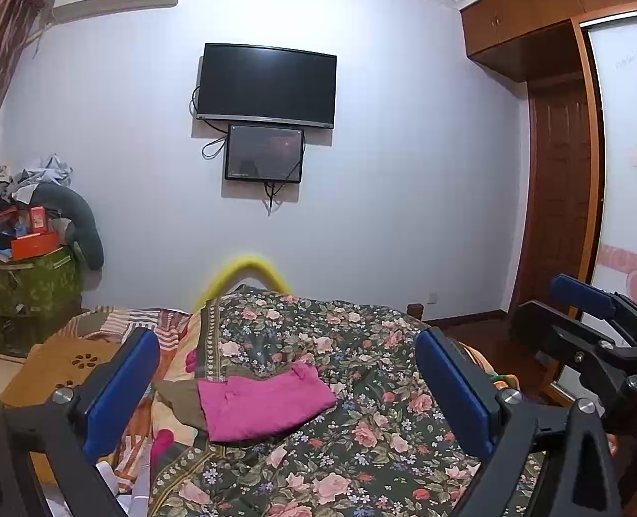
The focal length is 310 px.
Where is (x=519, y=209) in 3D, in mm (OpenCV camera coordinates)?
(1713, -387, 2209)

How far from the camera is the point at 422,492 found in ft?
1.112

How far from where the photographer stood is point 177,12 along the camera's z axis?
1.223 m

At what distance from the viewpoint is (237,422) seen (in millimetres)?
521

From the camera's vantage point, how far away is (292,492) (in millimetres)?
353

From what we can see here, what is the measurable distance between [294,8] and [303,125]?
0.783 meters

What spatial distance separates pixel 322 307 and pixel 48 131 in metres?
1.804

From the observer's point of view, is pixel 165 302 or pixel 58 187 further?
pixel 165 302

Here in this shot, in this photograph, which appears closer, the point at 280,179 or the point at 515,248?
the point at 280,179

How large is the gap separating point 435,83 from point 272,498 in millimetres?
2237

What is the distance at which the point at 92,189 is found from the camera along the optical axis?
1347 millimetres

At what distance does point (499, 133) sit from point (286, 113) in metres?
1.696

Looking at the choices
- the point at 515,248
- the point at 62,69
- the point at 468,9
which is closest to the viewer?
the point at 62,69

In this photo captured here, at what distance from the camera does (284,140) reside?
1.517m

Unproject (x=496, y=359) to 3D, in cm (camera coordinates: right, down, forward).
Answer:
(121.6, 68.6, 177.1)

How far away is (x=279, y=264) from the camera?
175.3 cm

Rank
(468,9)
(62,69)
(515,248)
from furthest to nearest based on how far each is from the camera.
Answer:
1. (515,248)
2. (468,9)
3. (62,69)

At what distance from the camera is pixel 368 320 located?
96.6 cm

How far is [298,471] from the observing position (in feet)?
1.302

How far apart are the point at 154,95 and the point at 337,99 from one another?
1033 mm

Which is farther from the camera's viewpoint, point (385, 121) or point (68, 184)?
point (385, 121)

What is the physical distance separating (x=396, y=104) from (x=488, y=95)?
91.5 centimetres

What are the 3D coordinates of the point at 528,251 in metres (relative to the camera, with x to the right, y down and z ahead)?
(1.739, -0.033, 2.130)
